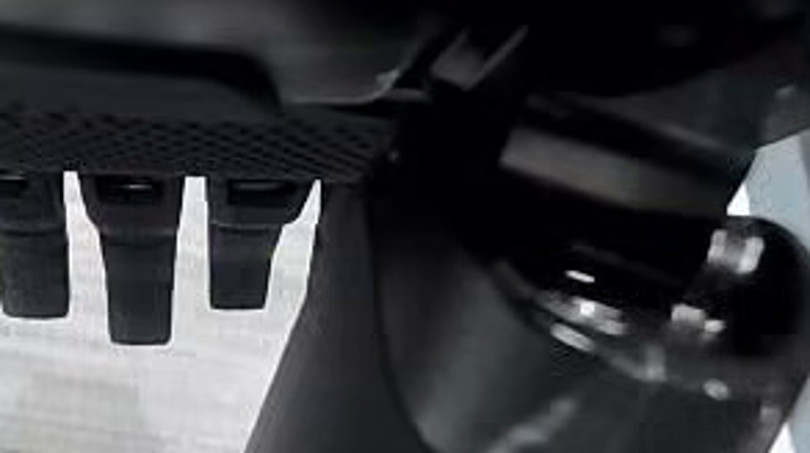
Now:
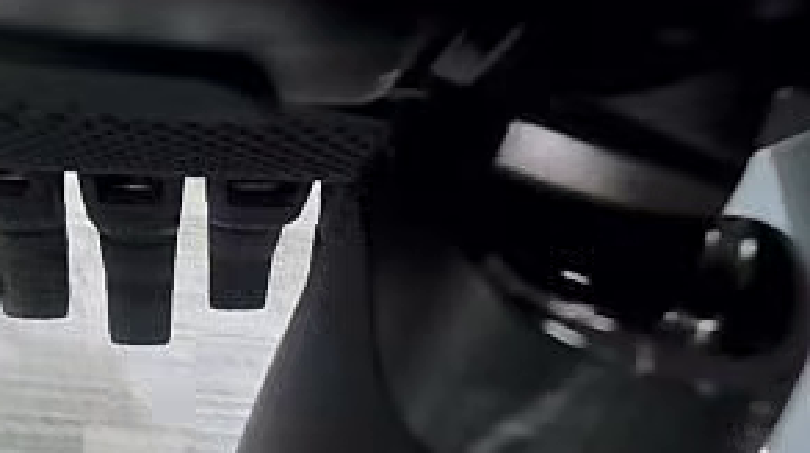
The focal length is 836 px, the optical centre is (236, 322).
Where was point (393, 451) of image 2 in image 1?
on the gripper
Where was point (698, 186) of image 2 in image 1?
on the gripper
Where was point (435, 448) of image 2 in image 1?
on the gripper
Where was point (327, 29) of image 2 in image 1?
on the gripper
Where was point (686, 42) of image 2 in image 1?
on the gripper
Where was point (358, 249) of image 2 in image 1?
on the gripper
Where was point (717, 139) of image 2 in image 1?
on the gripper
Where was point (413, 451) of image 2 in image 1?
on the gripper
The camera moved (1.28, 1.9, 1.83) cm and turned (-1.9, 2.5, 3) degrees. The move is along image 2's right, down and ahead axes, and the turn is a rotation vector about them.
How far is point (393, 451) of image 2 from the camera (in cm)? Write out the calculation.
Same point in image 1: it moves with the camera, so can't triangulate
Estimated depth ≈ 6.9 cm
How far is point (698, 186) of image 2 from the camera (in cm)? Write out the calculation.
Same point in image 1: it moves with the camera, so can't triangulate
Estimated depth ≈ 6.5 cm
